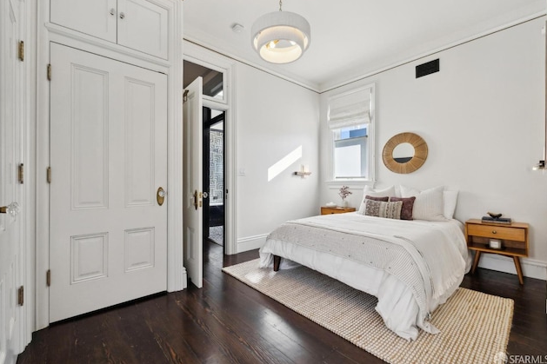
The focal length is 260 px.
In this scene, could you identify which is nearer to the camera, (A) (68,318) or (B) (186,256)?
(A) (68,318)

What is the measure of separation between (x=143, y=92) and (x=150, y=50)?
40cm

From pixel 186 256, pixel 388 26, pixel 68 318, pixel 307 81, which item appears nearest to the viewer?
pixel 68 318

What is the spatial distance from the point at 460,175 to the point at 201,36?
3965mm

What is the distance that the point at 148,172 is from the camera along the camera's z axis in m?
2.36

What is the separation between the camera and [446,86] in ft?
11.7

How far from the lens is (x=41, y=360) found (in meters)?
1.55

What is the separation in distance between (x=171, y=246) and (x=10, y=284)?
1175 millimetres

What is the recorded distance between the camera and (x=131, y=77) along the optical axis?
2.27m

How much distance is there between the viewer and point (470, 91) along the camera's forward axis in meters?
3.37

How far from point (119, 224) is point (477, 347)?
9.12ft

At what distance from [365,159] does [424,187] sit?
1105 mm

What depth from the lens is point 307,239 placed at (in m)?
2.68

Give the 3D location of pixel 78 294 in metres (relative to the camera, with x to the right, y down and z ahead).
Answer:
(-1.53, 0.89, 2.02)

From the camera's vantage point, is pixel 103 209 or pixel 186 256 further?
pixel 186 256

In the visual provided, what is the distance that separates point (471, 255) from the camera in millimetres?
3185

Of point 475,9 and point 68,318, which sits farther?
point 475,9

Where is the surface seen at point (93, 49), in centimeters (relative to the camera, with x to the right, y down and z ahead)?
(-146, -108, 209)

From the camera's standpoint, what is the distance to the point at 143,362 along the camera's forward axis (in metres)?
1.55

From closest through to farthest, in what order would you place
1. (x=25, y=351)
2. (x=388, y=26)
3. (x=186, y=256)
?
(x=25, y=351), (x=186, y=256), (x=388, y=26)

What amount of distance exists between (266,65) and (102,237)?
3.52m

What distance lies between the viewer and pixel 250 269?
3.15 m

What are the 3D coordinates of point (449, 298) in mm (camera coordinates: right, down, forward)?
(1634, 1083, 2380)
